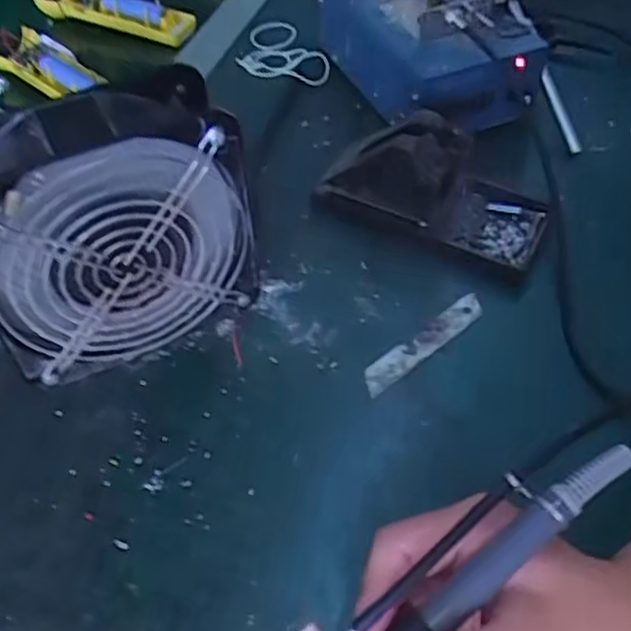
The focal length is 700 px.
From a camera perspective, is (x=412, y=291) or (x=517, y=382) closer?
(x=517, y=382)

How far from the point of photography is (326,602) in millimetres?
333

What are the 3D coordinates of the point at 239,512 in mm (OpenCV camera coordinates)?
(-39, 102, 360)

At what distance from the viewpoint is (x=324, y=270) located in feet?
1.542

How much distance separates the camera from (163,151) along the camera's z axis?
1.080 ft

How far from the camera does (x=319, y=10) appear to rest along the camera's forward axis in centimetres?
60.7

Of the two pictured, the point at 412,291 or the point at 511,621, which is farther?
the point at 412,291

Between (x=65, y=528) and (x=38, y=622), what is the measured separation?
4.5 cm

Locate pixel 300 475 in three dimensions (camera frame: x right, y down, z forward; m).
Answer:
(-0.008, 0.086, 0.374)

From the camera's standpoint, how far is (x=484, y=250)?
0.470 m

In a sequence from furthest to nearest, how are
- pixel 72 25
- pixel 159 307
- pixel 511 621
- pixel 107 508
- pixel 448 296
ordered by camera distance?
pixel 72 25 > pixel 448 296 > pixel 159 307 > pixel 107 508 > pixel 511 621

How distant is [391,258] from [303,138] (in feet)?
0.492

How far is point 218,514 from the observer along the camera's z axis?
359 mm

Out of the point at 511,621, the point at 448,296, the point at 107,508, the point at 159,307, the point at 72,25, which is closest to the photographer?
the point at 511,621

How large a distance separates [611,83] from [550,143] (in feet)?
0.452

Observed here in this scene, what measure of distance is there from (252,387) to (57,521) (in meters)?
0.126

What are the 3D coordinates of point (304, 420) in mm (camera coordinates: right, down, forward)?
(-6, 60, 397)

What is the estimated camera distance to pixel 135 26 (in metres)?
0.653

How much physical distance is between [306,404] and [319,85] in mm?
319

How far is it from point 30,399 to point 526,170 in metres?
0.368

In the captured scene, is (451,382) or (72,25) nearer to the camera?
(451,382)

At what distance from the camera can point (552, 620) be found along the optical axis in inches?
9.65

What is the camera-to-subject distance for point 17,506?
36.3 centimetres
